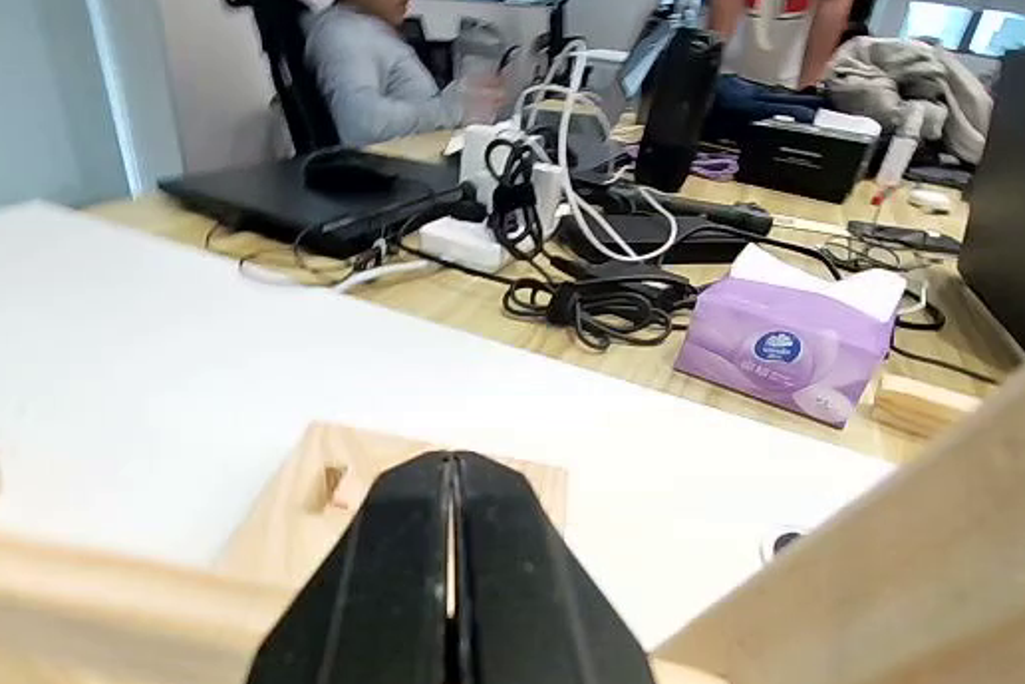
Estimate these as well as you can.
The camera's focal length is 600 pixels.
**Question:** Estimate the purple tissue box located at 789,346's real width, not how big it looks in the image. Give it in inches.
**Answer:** Width-wise, the purple tissue box located at 789,346 comes in at 3.1 inches.

